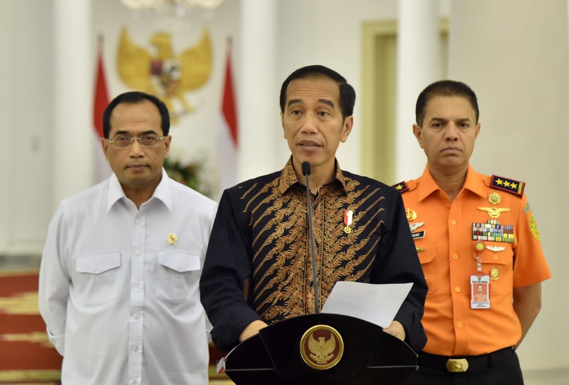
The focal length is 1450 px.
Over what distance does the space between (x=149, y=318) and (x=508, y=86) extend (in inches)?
113

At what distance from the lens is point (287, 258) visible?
408 cm

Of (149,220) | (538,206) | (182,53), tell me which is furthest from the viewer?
(182,53)

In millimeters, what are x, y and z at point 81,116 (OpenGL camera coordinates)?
(-2832, 1056, -20234)

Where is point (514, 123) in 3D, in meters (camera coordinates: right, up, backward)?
(1.23, 0.37, -7.77)

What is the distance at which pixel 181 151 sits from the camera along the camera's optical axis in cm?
2439

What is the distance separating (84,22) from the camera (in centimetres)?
2041

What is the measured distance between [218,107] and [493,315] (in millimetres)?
20075

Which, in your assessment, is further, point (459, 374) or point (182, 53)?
point (182, 53)

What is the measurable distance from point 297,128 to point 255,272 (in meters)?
0.42

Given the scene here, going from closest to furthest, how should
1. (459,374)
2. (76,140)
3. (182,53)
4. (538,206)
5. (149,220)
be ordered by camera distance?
(459,374) < (149,220) < (538,206) < (76,140) < (182,53)

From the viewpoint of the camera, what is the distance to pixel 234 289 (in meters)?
3.91

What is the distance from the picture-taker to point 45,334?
12023 millimetres

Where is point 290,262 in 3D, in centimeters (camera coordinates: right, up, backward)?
(2, -20, -408)

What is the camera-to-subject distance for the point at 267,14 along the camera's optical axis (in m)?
19.7

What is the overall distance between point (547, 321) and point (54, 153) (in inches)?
531

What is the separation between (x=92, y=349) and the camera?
5.71 m

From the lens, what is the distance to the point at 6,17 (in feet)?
73.2

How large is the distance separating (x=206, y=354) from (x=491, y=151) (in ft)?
8.14

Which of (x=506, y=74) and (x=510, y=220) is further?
(x=506, y=74)

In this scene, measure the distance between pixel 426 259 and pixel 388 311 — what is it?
5.82 ft

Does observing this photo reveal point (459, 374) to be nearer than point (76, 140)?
Yes

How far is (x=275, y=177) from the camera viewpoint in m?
4.40
